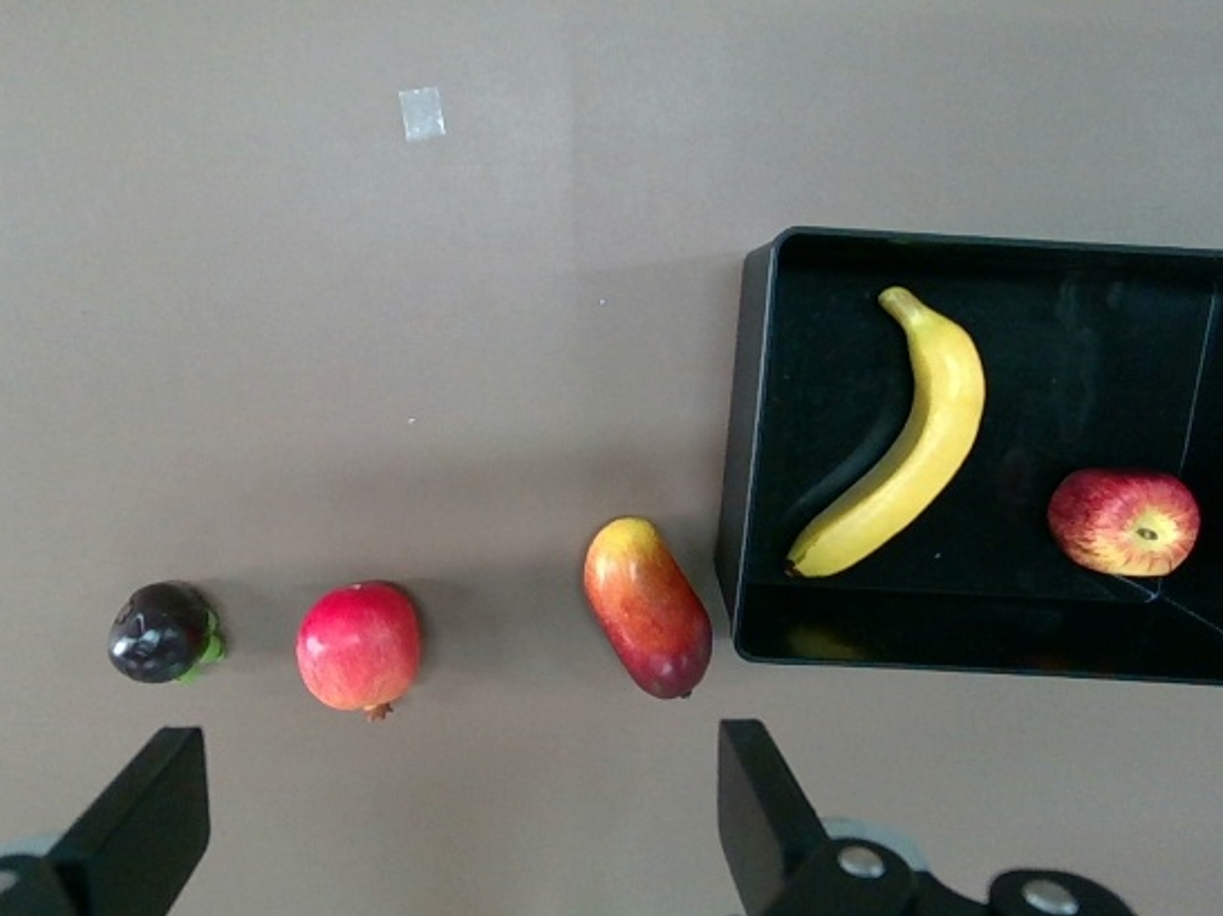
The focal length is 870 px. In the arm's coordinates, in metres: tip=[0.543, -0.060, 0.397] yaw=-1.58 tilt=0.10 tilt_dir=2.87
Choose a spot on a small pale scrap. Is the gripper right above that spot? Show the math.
Small pale scrap: pixel (422, 115)
Spot straight below the gripper: (521, 399)
Error right in the image ≈ -0.056 m
Error up in the image ≈ 0.176 m
Image right, in the arm's axes = (cos(yaw), sin(yaw)) = (cos(-1.58), sin(-1.58)) = (-0.009, -1.000)
Image up, in the arm's axes = (-sin(yaw), cos(yaw)) = (1.000, -0.009)
Move = error right · image right + error up · image up = -0.056 · (-0.009, -1.000) + 0.176 · (1.000, -0.009) = (0.177, 0.054) m
Goal = tip + move = (0.543, -0.060) + (0.177, 0.054) = (0.720, -0.006) m
Distance to move = √(0.177² + 0.054²) = 0.185 m
Lined up (within 0.02 m)? 0.185 ≥ 0.02, so no
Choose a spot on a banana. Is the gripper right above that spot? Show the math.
Banana: pixel (930, 449)
Spot straight below the gripper: (521, 399)
Error right in the image ≈ 0.250 m
Error up in the image ≈ -0.031 m
Image right, in the arm's axes = (cos(yaw), sin(yaw)) = (cos(-1.58), sin(-1.58)) = (-0.009, -1.000)
Image up, in the arm's axes = (-sin(yaw), cos(yaw)) = (1.000, -0.009)
Move = error right · image right + error up · image up = 0.250 · (-0.009, -1.000) + (-0.031) · (1.000, -0.009) = (-0.033, -0.250) m
Goal = tip + move = (0.543, -0.060) + (-0.033, -0.250) = (0.510, -0.310) m
Distance to move = √((-0.033)² + (-0.250)²) = 0.252 m
Lined up (within 0.02 m)? 0.252 ≥ 0.02, so no
